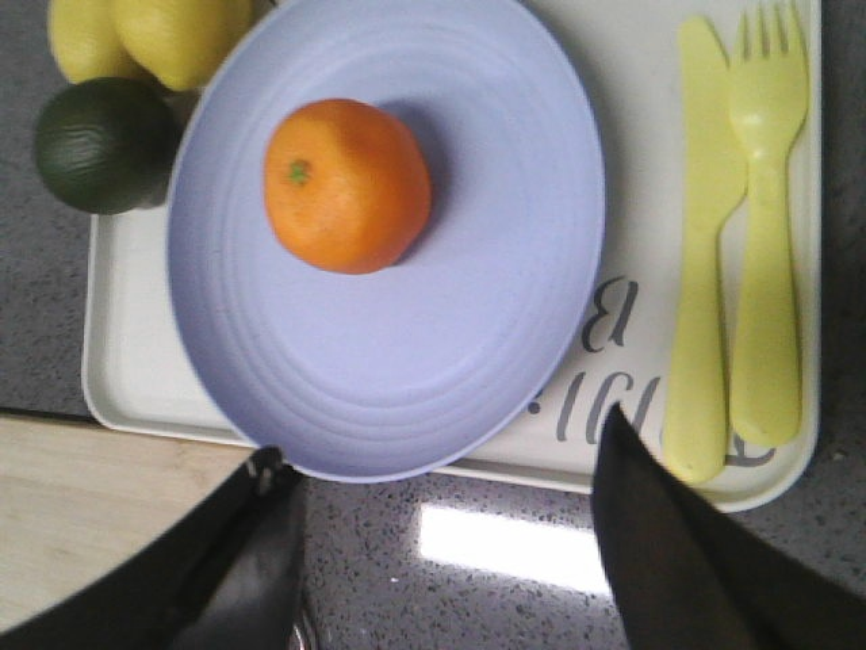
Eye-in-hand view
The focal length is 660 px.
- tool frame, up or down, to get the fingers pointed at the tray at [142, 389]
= down
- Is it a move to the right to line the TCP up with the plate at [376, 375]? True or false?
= False
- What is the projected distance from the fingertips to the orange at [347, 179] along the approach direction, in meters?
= 0.154
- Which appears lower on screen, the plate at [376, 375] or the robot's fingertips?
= The robot's fingertips
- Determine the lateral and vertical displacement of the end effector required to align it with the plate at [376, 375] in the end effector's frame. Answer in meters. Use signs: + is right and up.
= -0.029, -0.068
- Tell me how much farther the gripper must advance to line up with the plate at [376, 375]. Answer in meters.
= 0.184
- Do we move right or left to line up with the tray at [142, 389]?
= left
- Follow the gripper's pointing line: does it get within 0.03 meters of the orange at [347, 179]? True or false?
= False
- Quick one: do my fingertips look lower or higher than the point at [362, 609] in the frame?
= Higher
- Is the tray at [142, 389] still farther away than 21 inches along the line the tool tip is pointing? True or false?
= False
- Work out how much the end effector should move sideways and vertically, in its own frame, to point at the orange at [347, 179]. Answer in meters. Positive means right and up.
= -0.035, 0.029
